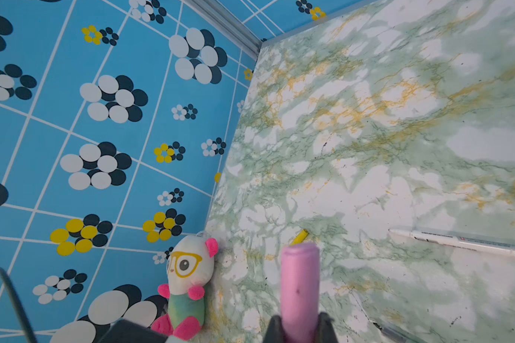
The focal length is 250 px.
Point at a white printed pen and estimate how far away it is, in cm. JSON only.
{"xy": [509, 250], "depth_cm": 23.0}
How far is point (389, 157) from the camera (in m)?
0.341
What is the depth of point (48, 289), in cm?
50.1
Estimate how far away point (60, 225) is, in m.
0.496
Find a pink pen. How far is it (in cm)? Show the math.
Location: (300, 256)
Edges: (282, 325), (315, 326)
Span in pixels = √((315 - 282)² + (326 - 325)²) = 33 px
Physical span ≈ 1.1 cm
Distance from the camera = focal length × physical span / span in pixels = 250 × 1.1 / 33 = 8.3 cm
